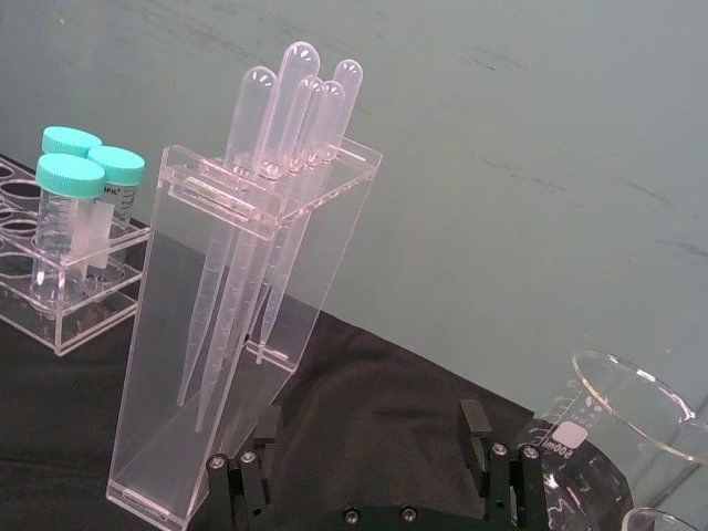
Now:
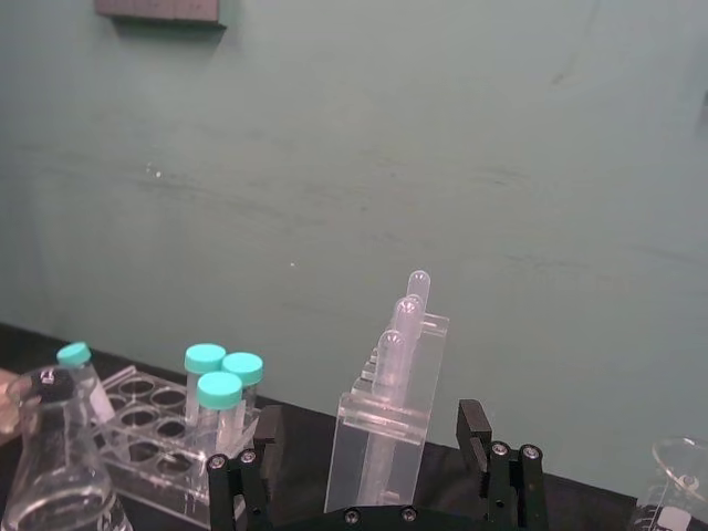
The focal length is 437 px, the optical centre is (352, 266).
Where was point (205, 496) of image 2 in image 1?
[46, 307]
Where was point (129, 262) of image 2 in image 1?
[64, 78]
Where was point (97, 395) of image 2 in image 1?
out of view
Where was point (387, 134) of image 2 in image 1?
out of view
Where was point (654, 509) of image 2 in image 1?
[553, 421]
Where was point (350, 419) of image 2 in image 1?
[176, 189]
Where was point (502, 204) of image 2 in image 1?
[494, 96]
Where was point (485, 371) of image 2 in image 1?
[428, 278]
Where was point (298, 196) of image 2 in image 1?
[268, 37]
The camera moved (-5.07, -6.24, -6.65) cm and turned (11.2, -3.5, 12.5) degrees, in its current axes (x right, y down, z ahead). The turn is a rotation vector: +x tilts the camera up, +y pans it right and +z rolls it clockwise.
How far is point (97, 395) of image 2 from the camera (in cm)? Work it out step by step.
Match in image 1: out of view, so can't triangulate
Estimated depth ~ 36.1 cm
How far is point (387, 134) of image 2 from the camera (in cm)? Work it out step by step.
Match in image 1: out of view, so can't triangulate
Estimated depth ~ 76.3 cm
